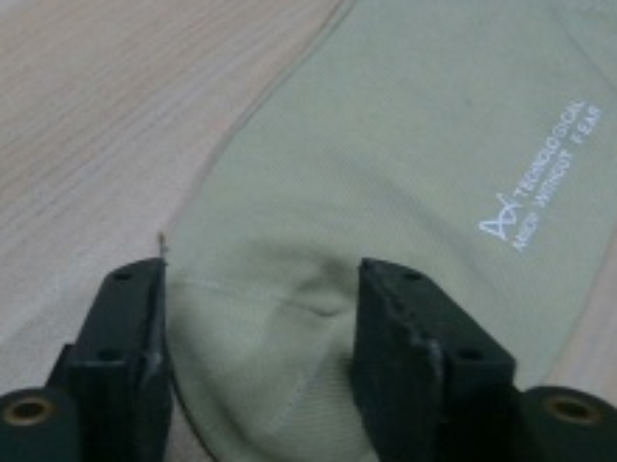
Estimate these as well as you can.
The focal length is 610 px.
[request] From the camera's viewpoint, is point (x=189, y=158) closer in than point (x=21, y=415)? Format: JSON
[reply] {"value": false}
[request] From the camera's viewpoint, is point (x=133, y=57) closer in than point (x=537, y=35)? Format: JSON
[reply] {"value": true}
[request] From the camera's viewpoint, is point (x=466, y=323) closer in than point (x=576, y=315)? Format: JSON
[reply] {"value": true}
